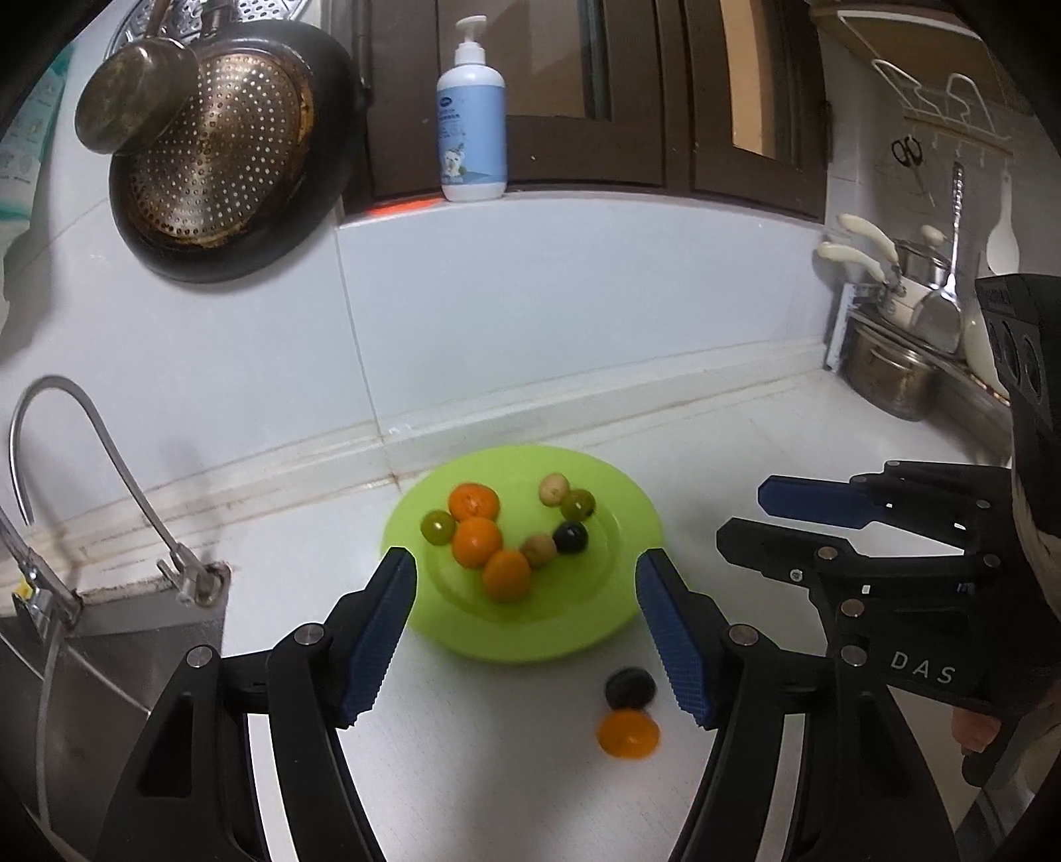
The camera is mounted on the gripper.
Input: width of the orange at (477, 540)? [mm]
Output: approximately 38 millimetres
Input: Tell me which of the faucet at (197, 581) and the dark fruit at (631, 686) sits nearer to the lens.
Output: the dark fruit
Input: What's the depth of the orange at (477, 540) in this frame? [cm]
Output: approximately 28.3 centimetres
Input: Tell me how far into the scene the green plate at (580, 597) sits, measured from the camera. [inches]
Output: approximately 10.8 inches
